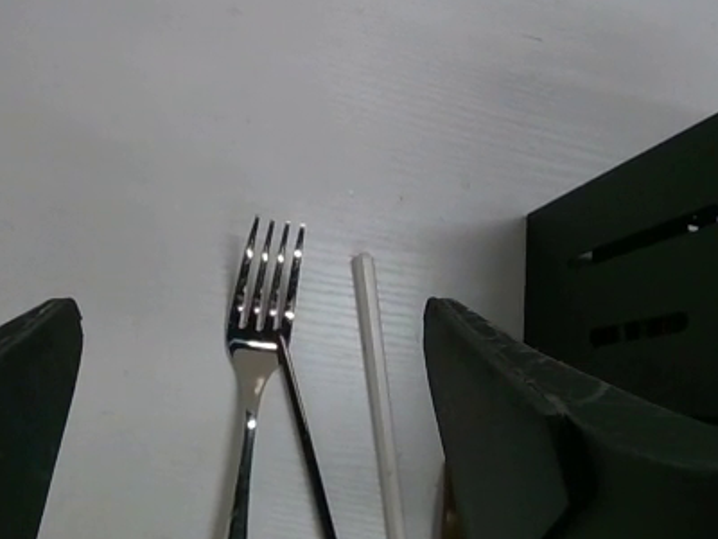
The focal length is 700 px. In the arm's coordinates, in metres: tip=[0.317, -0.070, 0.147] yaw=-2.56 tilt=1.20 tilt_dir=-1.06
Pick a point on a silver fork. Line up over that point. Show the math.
Silver fork: at (253, 410)
Where the gripper would land: (197, 381)
Offset right in the picture: about 0.023 m
Offset up in the picture: about -0.011 m
Picture right, in the arm's axes = (cos(yaw), sin(yaw)) = (cos(-2.56), sin(-2.56)) = (-0.836, -0.549)
Picture up, in the arm's axes = (-sin(yaw), cos(yaw)) = (0.549, -0.836)
Move = offset right * picture right + offset up * picture up = 0.023 * (-0.836, -0.549) + (-0.011) * (0.549, -0.836) = (-0.025, -0.003) m
Goal = tip + move = (0.317, -0.070) + (-0.025, -0.003) = (0.292, -0.073) m
Length of the move = sqrt((-0.025)^2 + (-0.003)^2) = 0.025 m
Already lined up (within 0.02 m)? 0.025 >= 0.02, so no
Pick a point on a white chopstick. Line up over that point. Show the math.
White chopstick: at (381, 446)
Where the gripper would land: (197, 381)
Offset right in the picture: about 0.074 m
Offset up in the picture: about -0.026 m
Picture right, in the arm's axes = (cos(yaw), sin(yaw)) = (cos(-2.56), sin(-2.56)) = (-0.836, -0.549)
Picture up, in the arm's axes = (-sin(yaw), cos(yaw)) = (0.549, -0.836)
Move = offset right * picture right + offset up * picture up = 0.074 * (-0.836, -0.549) + (-0.026) * (0.549, -0.836) = (-0.076, -0.019) m
Goal = tip + move = (0.317, -0.070) + (-0.076, -0.019) = (0.241, -0.089) m
Length of the move = sqrt((-0.076)^2 + (-0.019)^2) = 0.078 m
Already lined up (within 0.02 m)? 0.078 >= 0.02, so no
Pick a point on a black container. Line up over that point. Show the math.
Black container: at (700, 284)
Where the gripper would land: (197, 381)
Offset right in the picture: about 0.141 m
Offset up in the picture: about 0.018 m
Picture right, in the arm's axes = (cos(yaw), sin(yaw)) = (cos(-2.56), sin(-2.56)) = (-0.836, -0.549)
Picture up, in the arm's axes = (-sin(yaw), cos(yaw)) = (0.549, -0.836)
Move = offset right * picture right + offset up * picture up = 0.141 * (-0.836, -0.549) + 0.018 * (0.549, -0.836) = (-0.108, -0.092) m
Goal = tip + move = (0.317, -0.070) + (-0.108, -0.092) = (0.209, -0.162) m
Length of the move = sqrt((-0.108)^2 + (-0.092)^2) = 0.142 m
Already lined up (within 0.02 m)? 0.142 >= 0.02, so no
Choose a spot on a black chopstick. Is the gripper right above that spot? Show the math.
Black chopstick: at (323, 518)
Where the gripper would land: (197, 381)
Offset right in the picture: about 0.050 m
Offset up in the picture: about -0.052 m
Picture right, in the arm's axes = (cos(yaw), sin(yaw)) = (cos(-2.56), sin(-2.56)) = (-0.836, -0.549)
Picture up, in the arm's axes = (-sin(yaw), cos(yaw)) = (0.549, -0.836)
Move = offset right * picture right + offset up * picture up = 0.050 * (-0.836, -0.549) + (-0.052) * (0.549, -0.836) = (-0.070, 0.016) m
Goal = tip + move = (0.317, -0.070) + (-0.070, 0.016) = (0.247, -0.054) m
Length of the move = sqrt((-0.070)^2 + 0.016^2) = 0.072 m
Lined up (within 0.02 m)? 0.072 >= 0.02, so no
